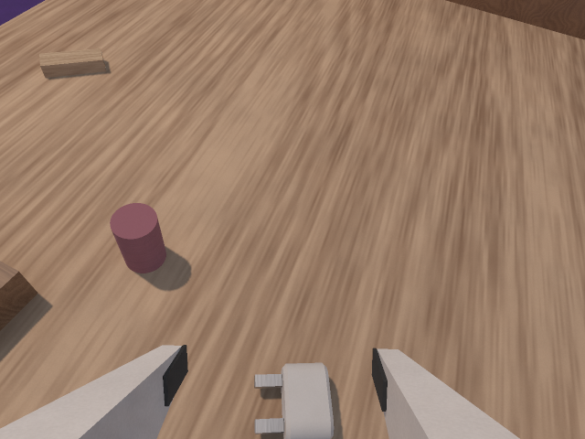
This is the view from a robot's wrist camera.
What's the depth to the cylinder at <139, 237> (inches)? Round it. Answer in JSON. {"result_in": 9}
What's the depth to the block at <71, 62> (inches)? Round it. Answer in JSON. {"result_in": 14}
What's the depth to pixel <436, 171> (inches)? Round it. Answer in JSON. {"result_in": 14}
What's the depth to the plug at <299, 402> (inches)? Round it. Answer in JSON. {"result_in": 8}
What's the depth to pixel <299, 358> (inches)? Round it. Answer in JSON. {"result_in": 9}
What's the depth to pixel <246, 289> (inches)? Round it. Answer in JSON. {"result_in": 10}
